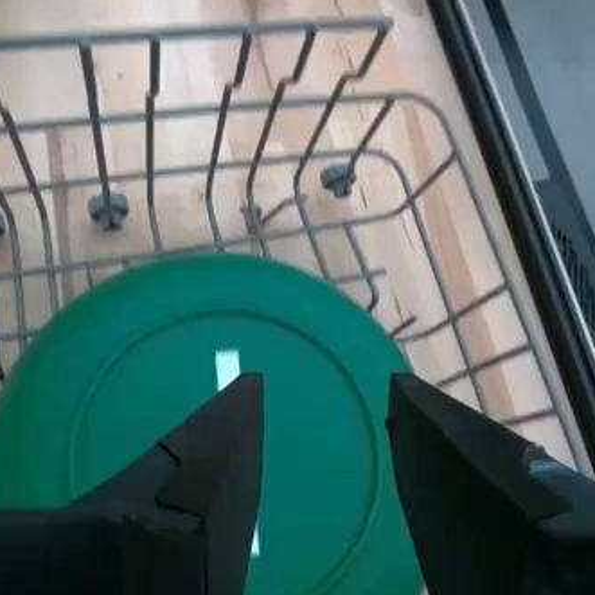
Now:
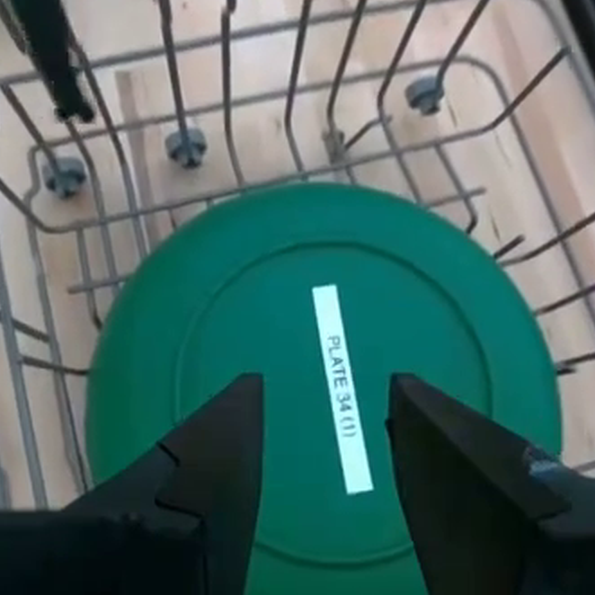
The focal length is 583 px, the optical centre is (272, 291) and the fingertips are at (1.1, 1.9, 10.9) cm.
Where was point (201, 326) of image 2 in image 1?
[105, 384]
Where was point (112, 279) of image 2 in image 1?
[20, 333]
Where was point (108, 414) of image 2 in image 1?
[2, 469]
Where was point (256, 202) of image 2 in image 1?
[172, 267]
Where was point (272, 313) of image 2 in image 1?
[175, 374]
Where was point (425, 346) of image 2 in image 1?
[319, 414]
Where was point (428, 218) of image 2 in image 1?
[334, 293]
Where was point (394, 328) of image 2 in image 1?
[292, 395]
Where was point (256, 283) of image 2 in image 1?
[163, 344]
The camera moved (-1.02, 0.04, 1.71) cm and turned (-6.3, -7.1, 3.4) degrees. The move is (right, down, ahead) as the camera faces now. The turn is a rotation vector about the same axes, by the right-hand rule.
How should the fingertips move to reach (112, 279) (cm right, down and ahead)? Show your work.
Same point in image 1: (20, 333)
Lens distortion: small
Corrected for the turn = (20, 333) rotated by (6.3, 7.1, -3.4) degrees = (103, 280)
Parallax in x = 103 − 112 = -9 px, too small to triangulate
Estimated depth ≈ 35.1 cm
Right of the camera = (x − centre x) × depth / focal length = (112 − 272) × 35.1 / 583 = -9.6 cm
Down from the camera = (y − centre y) × depth / focal length = (279 − 291) × 35.1 / 583 = -0.7 cm
Offset = (right, down, depth) − fingertips = (-9.6, -0.7, 35.1) − (1.1, 1.9, 10.9) = (-10.7, -2.6, 24.2) cm
Between the fingers? no
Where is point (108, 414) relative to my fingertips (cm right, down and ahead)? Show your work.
Same point in image 1: (2, 469)
Lens distortion: small
Corrected for the turn = (2, 469) rotated by (6.3, 7.1, -3.4) degrees = (100, 407)
Parallax in x = 100 − 108 = -8 px, too small to triangulate
Estimated depth ≈ 26.6 cm
Right of the camera = (x − centre x) × depth / focal length = (108 − 272) × 26.6 / 583 = -7.5 cm
Down from the camera = (y − centre y) × depth / focal length = (414 − 291) × 26.6 / 583 = 5.6 cm
Offset = (right, down, depth) − fingertips = (-7.5, 5.6, 26.6) − (1.1, 1.9, 10.9) = (-8.6, 3.7, 15.7) cm
Between the fingers? no
